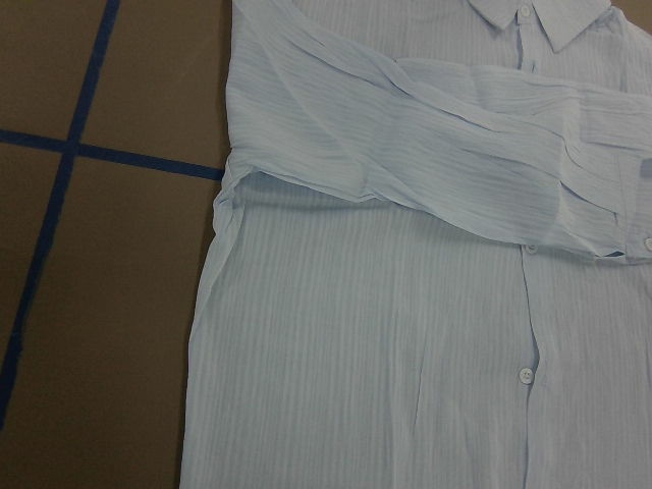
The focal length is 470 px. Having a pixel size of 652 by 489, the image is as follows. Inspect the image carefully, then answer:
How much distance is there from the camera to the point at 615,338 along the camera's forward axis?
40.9 cm

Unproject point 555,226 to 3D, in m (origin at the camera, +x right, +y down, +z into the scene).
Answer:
(0.197, -0.018, 0.407)

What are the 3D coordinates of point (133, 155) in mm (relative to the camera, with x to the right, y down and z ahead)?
(-144, -69, 354)

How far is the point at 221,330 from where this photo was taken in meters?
0.335

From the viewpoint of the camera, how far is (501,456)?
1.177 ft

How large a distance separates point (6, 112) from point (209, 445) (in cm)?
27.8

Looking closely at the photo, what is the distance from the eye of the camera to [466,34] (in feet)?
1.520

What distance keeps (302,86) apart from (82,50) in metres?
0.174

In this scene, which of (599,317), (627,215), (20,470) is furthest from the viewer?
(627,215)

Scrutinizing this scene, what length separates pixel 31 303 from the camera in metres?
0.313

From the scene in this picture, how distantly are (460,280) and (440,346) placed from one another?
5.8cm

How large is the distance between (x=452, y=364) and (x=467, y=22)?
1.084 ft

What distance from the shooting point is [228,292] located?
343mm

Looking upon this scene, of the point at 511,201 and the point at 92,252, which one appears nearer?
the point at 92,252

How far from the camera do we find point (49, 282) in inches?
12.53

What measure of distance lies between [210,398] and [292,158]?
189 millimetres

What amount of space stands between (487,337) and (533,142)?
7.16 inches

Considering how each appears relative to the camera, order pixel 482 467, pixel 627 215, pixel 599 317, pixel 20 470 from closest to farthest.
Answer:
pixel 20 470, pixel 482 467, pixel 599 317, pixel 627 215

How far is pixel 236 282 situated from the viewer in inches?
13.65

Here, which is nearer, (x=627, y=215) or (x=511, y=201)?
(x=511, y=201)

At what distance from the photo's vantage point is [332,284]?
363 mm

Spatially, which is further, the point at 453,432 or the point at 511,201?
the point at 511,201

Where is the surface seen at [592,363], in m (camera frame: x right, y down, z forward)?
(0.224, 0.098, 0.398)
